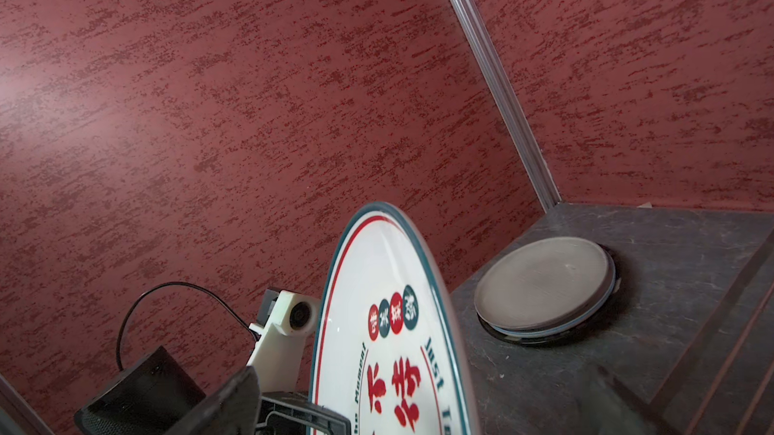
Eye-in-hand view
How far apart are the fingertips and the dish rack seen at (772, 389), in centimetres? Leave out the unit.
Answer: 37.0
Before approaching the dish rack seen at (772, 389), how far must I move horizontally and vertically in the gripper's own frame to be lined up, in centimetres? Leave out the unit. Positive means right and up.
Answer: [30.7, -17.2]
